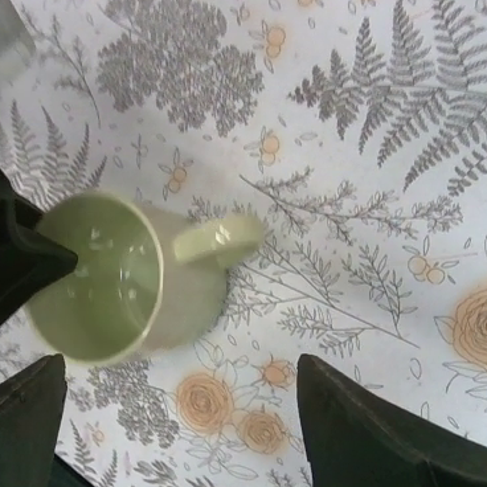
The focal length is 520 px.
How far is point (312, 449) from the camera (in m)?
0.13
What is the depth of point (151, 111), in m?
0.33
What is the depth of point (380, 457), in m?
0.09
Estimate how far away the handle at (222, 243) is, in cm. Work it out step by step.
Actual span ≈ 4.3 cm
Edge pixels: (175, 255), (264, 233)
Span in pixels = √((264 - 175)² + (255 - 233)²) = 92 px
Depth = focal length · actual span / span in pixels = 520 · 4.3 / 92 = 24.3 cm
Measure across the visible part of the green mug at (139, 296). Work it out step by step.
Actual span ≈ 7.5 cm
Edge pixels: (130, 358), (154, 207)
Span in pixels = √((154 - 130)² + (358 - 207)²) = 153 px
